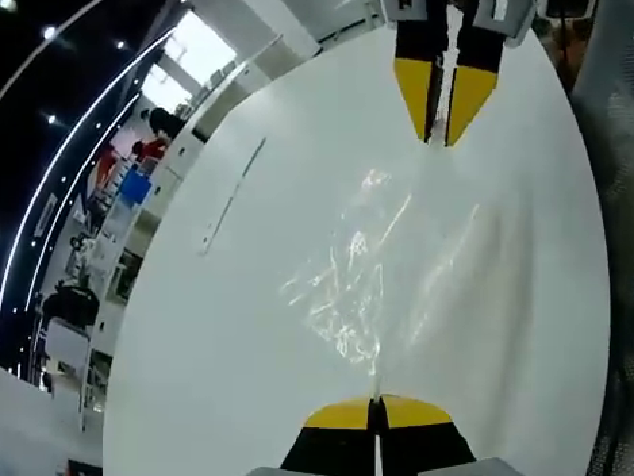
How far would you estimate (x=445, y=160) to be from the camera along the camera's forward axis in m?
0.265

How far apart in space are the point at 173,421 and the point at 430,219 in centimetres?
47.9

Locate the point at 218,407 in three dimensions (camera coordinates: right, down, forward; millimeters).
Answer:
(-135, 205, 299)

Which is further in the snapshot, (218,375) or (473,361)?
(218,375)

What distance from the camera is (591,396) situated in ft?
0.299

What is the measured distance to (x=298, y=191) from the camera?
0.408 metres

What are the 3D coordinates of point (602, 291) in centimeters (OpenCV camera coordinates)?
(18.8, 3.1, 11.7)

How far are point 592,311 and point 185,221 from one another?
0.819 metres

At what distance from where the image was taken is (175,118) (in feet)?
11.686

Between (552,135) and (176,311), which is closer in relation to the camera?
(552,135)

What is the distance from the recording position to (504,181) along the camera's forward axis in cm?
20.9

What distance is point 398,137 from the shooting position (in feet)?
1.085

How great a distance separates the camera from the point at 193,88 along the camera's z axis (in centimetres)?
468.6

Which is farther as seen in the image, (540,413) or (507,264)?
(507,264)

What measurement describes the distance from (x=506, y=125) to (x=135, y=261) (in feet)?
15.393

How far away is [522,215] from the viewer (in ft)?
0.606

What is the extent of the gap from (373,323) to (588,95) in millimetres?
314

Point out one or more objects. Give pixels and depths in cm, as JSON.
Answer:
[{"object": "white table", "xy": [227, 384], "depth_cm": 30.7}, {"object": "bag", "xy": [362, 268], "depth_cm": 26.1}]
